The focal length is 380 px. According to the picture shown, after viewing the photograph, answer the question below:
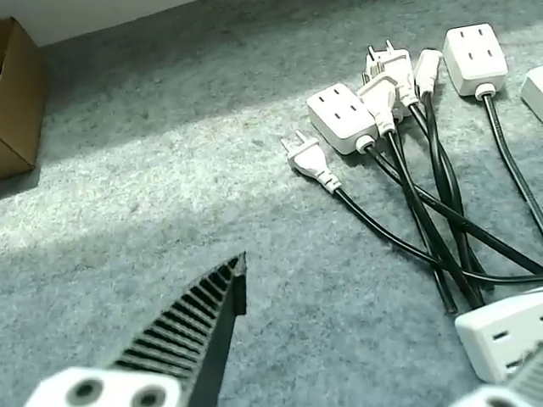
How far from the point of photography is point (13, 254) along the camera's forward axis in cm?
26.8

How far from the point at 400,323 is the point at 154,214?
0.550ft

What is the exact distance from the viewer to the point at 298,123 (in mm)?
275

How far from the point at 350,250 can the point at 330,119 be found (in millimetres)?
85

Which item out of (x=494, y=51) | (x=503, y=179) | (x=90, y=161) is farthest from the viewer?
(x=90, y=161)

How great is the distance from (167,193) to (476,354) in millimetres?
203

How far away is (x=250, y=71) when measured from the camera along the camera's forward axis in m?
0.318

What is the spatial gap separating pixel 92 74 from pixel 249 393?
12.71 inches

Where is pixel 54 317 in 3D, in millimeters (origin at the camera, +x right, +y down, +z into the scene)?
(-132, 69, 235)

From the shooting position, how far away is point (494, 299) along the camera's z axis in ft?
0.615

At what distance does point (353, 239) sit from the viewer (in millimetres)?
219

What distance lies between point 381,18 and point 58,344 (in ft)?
1.087

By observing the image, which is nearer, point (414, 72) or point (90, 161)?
point (414, 72)

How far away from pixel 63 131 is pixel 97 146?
0.047m

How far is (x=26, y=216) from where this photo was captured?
285 millimetres

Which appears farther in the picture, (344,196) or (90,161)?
(90,161)

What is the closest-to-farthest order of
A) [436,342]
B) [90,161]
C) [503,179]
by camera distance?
[436,342], [503,179], [90,161]

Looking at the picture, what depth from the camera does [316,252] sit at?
0.219 meters

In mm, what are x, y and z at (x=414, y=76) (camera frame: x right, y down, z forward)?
(95, -84, 254)

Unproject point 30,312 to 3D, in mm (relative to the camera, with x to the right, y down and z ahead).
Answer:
(-151, 67, 240)

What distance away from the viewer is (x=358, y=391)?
0.588ft

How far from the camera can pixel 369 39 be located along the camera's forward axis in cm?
30.6

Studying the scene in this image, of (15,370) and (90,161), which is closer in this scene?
(15,370)
